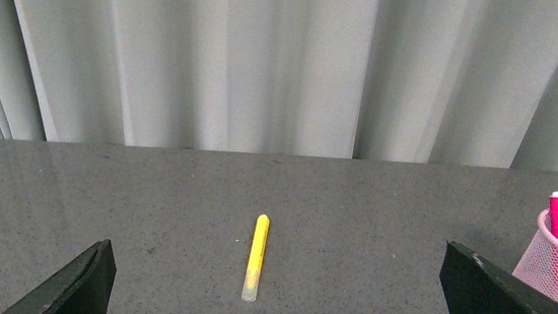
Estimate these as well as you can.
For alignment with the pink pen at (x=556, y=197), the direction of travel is right.
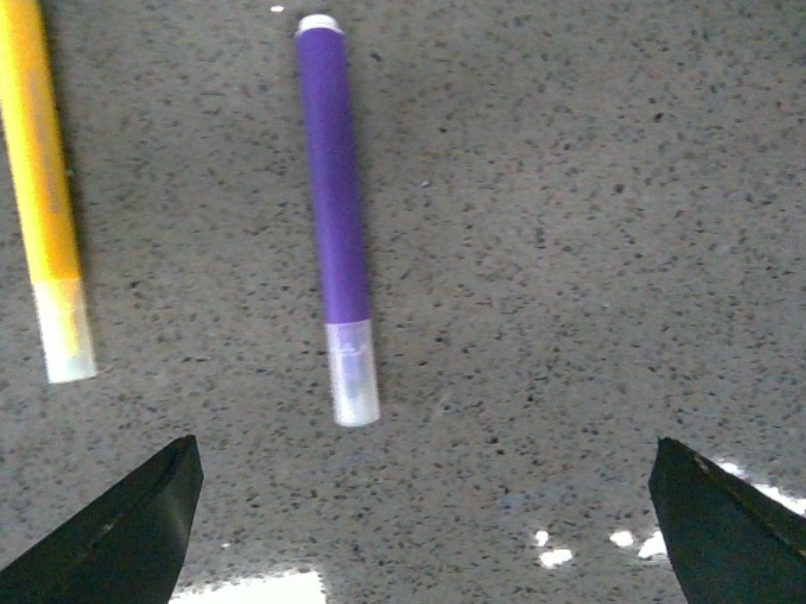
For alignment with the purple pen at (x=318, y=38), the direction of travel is left.
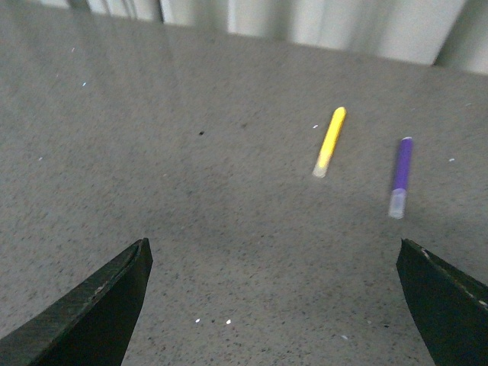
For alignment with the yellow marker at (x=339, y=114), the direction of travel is right.
